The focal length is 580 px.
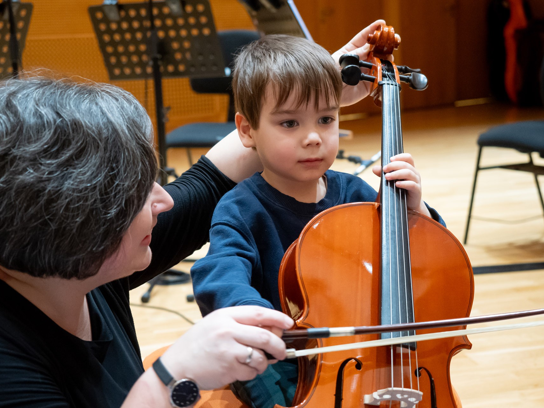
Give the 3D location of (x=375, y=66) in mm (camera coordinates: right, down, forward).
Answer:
(208, -278, 1178)

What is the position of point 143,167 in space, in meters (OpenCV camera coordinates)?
(-0.17, -0.05, 0.78)

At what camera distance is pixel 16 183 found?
69 centimetres

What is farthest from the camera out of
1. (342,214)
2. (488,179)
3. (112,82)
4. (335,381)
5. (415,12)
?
(415,12)

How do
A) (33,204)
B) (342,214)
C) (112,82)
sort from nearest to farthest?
(33,204) → (342,214) → (112,82)

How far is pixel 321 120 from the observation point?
3.71ft

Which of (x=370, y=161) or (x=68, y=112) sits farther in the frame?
(x=370, y=161)

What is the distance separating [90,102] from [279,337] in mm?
388

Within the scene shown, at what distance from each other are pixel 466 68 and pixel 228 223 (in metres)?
7.96

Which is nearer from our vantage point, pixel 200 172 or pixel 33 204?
pixel 33 204

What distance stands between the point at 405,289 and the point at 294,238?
0.86 ft

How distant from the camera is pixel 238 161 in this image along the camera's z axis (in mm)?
1252

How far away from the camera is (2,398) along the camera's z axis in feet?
2.23

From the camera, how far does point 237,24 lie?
6639 mm

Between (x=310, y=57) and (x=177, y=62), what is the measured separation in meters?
1.88

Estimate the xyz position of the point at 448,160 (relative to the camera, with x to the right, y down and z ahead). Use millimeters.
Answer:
(1557, -384, 5170)

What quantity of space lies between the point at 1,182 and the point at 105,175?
0.12 m

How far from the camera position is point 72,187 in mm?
705

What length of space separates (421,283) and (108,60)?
2.35 m

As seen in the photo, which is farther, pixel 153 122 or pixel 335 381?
pixel 153 122

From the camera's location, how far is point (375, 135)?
21.4ft

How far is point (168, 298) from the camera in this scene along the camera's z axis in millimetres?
2814

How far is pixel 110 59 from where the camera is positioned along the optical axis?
9.52 ft
